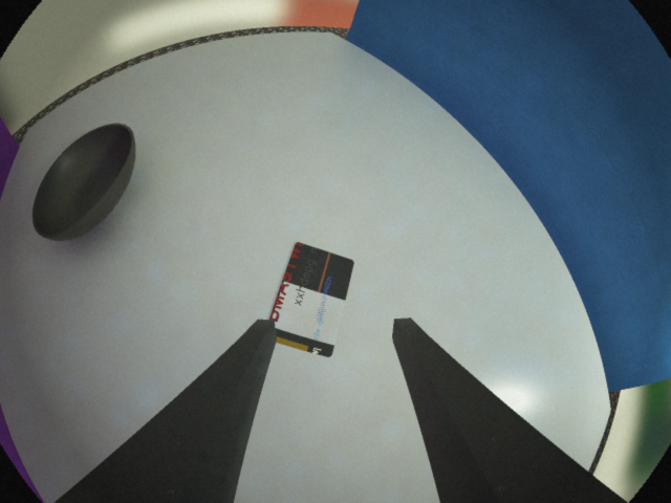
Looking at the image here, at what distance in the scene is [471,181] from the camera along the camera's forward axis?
0.314 m

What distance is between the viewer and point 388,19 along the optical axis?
0.424 metres

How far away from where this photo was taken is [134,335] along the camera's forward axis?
13.7 centimetres

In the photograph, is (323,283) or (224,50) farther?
(224,50)

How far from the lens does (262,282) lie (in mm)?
184

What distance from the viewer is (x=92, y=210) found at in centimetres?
12.2

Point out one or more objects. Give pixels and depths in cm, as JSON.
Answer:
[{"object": "bowl", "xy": [85, 182], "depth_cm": 16.6}, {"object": "card", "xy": [311, 300], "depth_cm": 18.7}]

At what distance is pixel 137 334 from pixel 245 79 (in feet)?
1.266

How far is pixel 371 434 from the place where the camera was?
151 millimetres

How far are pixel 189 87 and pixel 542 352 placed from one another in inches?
25.85

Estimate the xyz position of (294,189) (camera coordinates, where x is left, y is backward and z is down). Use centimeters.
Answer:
(4.1, -22.9, -6.1)

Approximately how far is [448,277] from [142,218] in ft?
1.024

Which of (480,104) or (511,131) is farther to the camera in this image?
(480,104)

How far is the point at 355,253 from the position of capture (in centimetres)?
21.5

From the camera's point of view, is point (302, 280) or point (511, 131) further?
point (511, 131)

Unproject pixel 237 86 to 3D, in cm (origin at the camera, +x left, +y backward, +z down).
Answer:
(15.2, -29.0, -25.6)

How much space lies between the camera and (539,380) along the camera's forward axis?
0.202 meters

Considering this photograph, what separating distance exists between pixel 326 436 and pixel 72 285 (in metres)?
0.269
